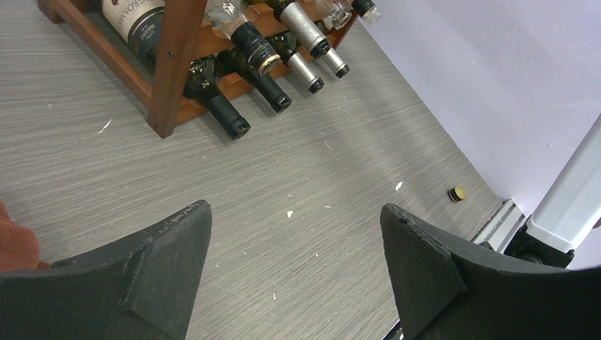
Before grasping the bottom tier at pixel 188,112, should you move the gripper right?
no

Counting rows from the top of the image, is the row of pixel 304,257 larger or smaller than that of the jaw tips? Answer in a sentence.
The row number is larger for pixel 304,257.

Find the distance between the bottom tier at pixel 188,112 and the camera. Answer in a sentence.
The camera is separated from the bottom tier at pixel 188,112 by 38.3 centimetres.

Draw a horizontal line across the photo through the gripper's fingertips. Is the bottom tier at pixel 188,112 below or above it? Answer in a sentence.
The bottom tier at pixel 188,112 appears above the gripper's fingertips in the photo.

